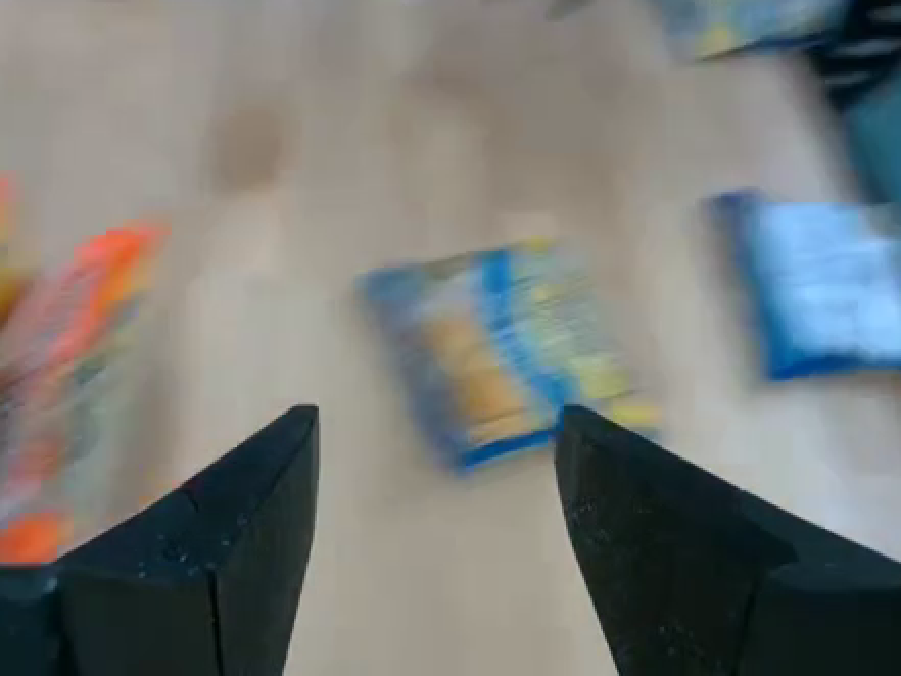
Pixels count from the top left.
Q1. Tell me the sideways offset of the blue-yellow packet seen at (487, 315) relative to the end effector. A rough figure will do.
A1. right 6 cm

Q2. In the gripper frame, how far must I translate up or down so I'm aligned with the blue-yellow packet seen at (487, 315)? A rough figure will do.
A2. down 8 cm

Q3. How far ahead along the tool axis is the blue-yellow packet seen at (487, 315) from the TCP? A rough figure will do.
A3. 28 cm

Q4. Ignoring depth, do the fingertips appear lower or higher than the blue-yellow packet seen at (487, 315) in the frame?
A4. lower

